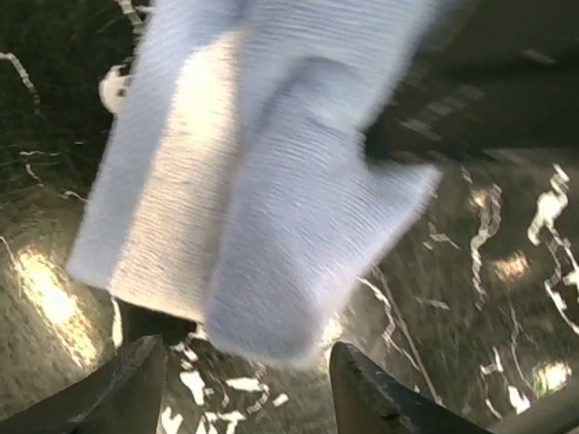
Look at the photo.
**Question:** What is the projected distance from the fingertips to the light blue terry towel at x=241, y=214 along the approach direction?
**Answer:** 0.040 m

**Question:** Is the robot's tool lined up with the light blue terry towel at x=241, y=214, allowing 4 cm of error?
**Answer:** yes

